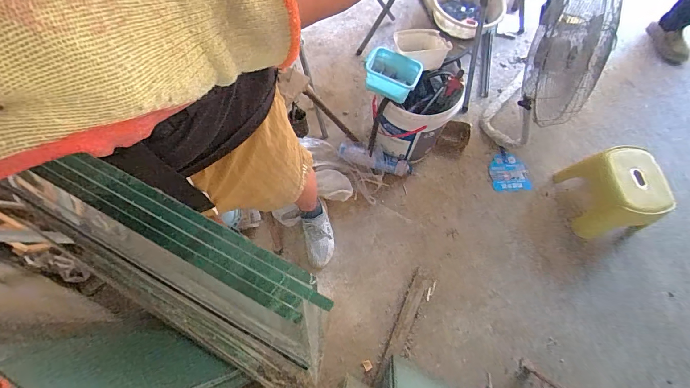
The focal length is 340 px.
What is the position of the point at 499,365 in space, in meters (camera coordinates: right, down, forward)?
(0.552, 0.610, 1.199)

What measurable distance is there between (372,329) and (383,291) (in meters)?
0.145

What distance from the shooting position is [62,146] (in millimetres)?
123

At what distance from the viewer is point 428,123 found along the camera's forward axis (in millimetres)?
1159

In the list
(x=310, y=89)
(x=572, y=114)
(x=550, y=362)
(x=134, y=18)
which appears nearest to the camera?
(x=134, y=18)

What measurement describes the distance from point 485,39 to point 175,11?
6.485 feet

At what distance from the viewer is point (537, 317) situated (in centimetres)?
127.5

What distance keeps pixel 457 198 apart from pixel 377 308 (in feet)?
1.891

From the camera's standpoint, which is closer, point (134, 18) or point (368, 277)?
point (134, 18)

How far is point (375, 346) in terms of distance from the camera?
47.41 inches

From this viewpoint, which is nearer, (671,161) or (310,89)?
(310,89)

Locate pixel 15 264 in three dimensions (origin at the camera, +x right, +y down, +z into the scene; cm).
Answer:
(-109.4, 23.3, 111.6)

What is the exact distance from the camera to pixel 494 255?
134.8 centimetres

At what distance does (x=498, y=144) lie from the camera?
1471mm

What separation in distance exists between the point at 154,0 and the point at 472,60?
1.564 metres

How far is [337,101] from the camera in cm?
161.7

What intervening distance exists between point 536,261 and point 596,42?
895 millimetres

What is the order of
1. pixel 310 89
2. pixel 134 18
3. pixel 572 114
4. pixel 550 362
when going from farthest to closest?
pixel 572 114 > pixel 550 362 > pixel 310 89 > pixel 134 18

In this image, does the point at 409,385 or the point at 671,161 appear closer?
the point at 409,385

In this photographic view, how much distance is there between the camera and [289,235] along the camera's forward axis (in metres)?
1.392

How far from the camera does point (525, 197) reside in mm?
1477

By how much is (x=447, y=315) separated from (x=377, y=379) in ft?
1.129

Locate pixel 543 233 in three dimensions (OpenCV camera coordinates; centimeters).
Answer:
(82.5, 16.6, 139.4)
